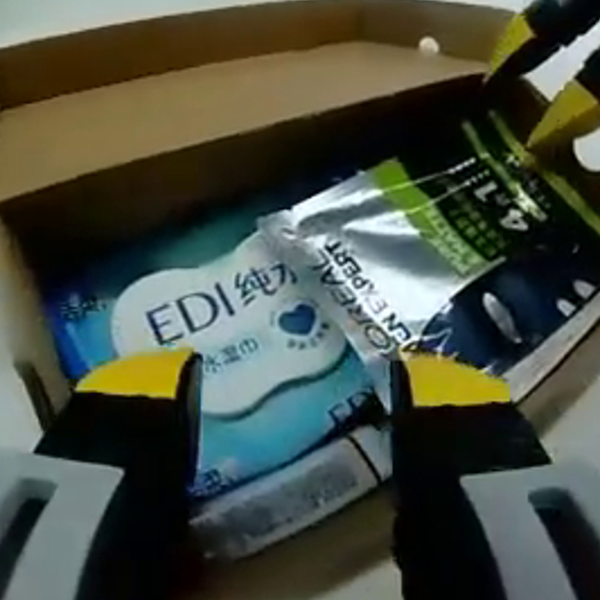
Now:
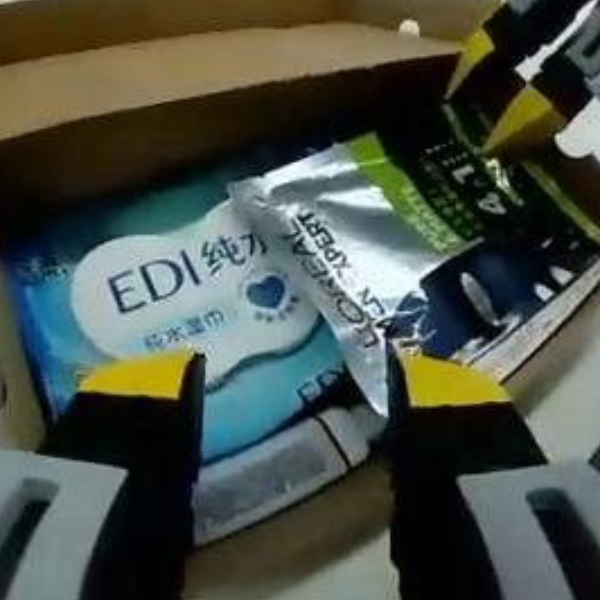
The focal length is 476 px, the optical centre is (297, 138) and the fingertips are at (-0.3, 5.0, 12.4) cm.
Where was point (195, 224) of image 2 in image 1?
[227, 257]
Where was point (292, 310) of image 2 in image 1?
[322, 336]
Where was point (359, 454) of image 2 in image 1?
[387, 469]
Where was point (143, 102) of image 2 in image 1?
[173, 144]
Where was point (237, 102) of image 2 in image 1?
[265, 136]
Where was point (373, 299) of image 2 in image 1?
[399, 323]
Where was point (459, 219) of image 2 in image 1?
[481, 239]
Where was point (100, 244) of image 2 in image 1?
[137, 280]
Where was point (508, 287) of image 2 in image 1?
[530, 305]
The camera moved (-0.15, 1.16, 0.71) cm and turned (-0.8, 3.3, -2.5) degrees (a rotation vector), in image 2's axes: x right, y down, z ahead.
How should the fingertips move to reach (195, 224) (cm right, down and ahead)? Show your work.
Match in image 1: (227, 257)
Lens distortion: small
Corrected for the turn = (227, 257) rotated by (0.8, -3.3, 2.5) degrees = (194, 247)
Parallax in y = 247 - 224 = 23 px
Pixels from centre = 247 - 138 = 109 px
Depth = (focal length · move down - pixels from centre · move ahead) / parallax = (476 · 1.16 - 109 · 0.71) / 23 = (552.16 - 77.39) / 23 = 474.77 / 23 = 20.6 cm
Right of the camera ≈ -4.6 cm
Down from the camera ≈ 3.8 cm
From the fingertips = (right, down, depth) - fingertips = (-4.6, 3.8, 20.6) - (-0.3, 5.0, 12.4) = (-4.3, -1.2, 8.2) cm
Would the fingertips close on that exact spot? no
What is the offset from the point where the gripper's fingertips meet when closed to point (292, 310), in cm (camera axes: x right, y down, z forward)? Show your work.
Match in image 1: (322, 336)
Lens distortion: too large to triangulate
Depth ≈ 18.2 cm
Right of the camera ≈ -0.2 cm
Down from the camera ≈ 6.9 cm
From the fingertips = (right, down, depth) - fingertips = (-0.2, 6.9, 18.2) - (-0.3, 5.0, 12.4) = (0.1, 1.9, 5.8) cm
Would the fingertips close on that exact spot? no
